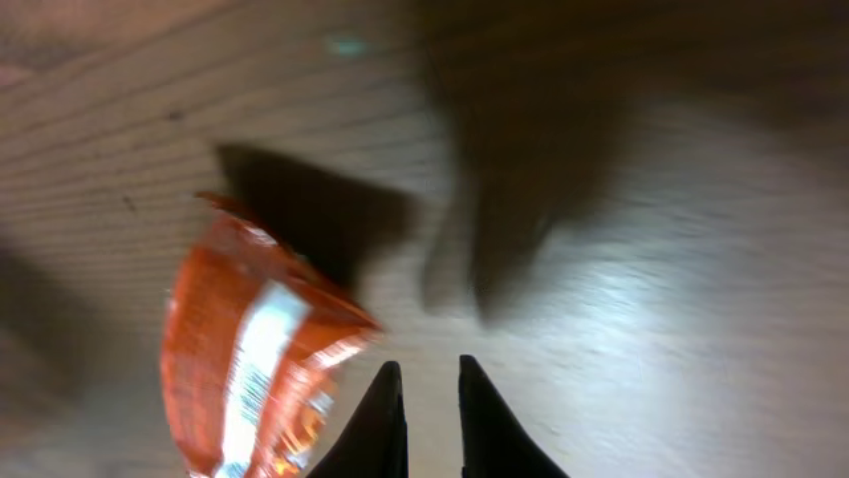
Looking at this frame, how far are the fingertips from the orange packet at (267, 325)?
0.036 meters
